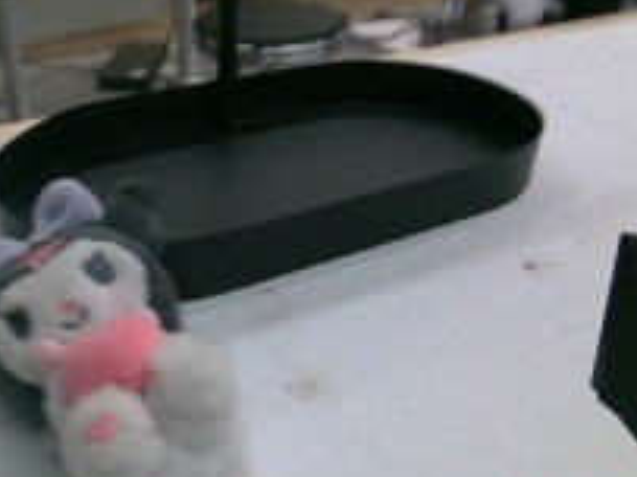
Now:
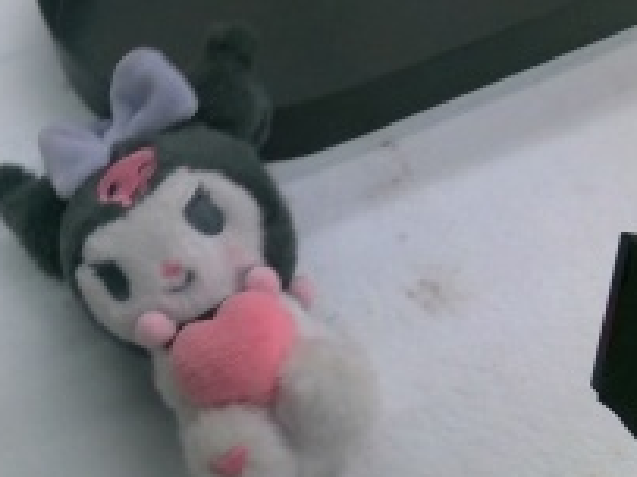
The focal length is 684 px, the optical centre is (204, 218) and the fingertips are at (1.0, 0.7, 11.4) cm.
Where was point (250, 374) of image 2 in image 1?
[124, 358]
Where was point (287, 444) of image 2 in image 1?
[156, 424]
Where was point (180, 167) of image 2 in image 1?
[82, 238]
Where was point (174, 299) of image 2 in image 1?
[68, 333]
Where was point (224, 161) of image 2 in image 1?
[119, 239]
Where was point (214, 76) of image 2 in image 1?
[120, 208]
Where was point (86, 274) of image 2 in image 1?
out of view
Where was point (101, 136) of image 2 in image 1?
[24, 241]
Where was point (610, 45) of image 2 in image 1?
[446, 231]
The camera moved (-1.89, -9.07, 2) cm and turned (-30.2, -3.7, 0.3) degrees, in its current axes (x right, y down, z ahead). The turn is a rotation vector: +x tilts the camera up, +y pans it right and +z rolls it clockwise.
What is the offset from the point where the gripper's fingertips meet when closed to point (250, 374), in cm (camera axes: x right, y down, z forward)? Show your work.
In image 1: (124, 358)
Lens distortion: small
With the camera's turn undone = (124, 358) rotated by (30.2, 3.7, -0.3) degrees = (167, -12)
Shift in y = -12 - 374 = -386 px
Pixels from centre = -12 - 218 = -230 px
Depth = (focal length * move down - pixels from centre * move ahead) / shift = (684 * (-9.07) - (-230) * 2) / (-386) = (-6203.88 - (-460)) / (-386) = -5743.88 / (-386) = 14.9 cm
Right of the camera = (x - centre x) * depth / focal length = (250 - 204) * 14.9 / 684 = 1.0 cm
Down from the camera = (y - centre y) * depth / focal length = (374 - 218) * 14.9 / 684 = 3.4 cm
Offset = (right, down, depth) - fingertips = (1.0, 3.4, 14.9) - (1.0, 0.7, 11.4) = (0.0, 2.7, 3.5) cm
Between the fingers? no
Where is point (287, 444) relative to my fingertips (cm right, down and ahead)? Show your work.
In image 1: (156, 424)
Lens distortion: small
With the camera's turn undone = (156, 424) rotated by (30.2, 3.7, -0.3) degrees = (202, 55)
Shift in y = 55 - 444 = -389 px
Pixels from centre = 55 - 218 = -163 px
Depth = (focal length * move down - pixels from centre * move ahead) / shift = (684 * (-9.07) - (-163) * 2) / (-389) = (-6203.88 - (-326)) / (-389) = -5877.88 / (-389) = 15.1 cm
Right of the camera = (x - centre x) * depth / focal length = (287 - 204) * 15.1 / 684 = 1.8 cm
Down from the camera = (y - centre y) * depth / focal length = (444 - 218) * 15.1 / 684 = 5.0 cm
Offset = (right, down, depth) - fingertips = (1.8, 5.0, 15.1) - (1.0, 0.7, 11.4) = (0.8, 4.3, 3.7) cm
Between the fingers? no
